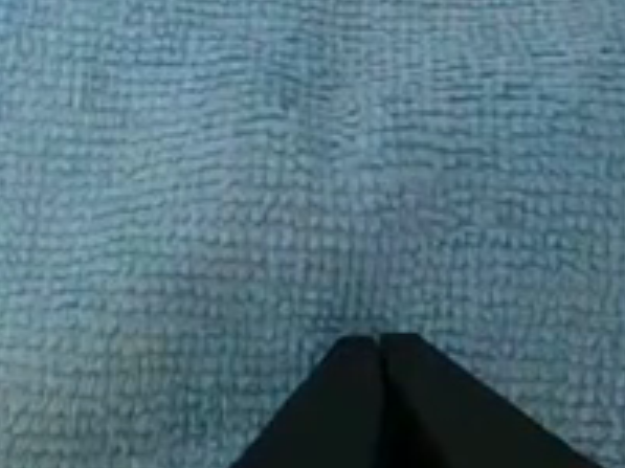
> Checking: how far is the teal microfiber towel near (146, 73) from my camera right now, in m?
0.11
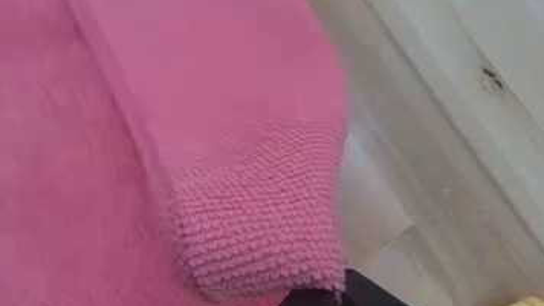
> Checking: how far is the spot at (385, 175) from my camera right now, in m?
0.18
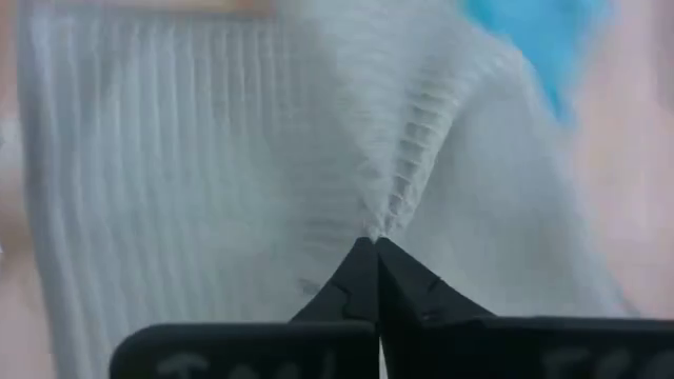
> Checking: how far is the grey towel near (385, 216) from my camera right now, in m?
0.17
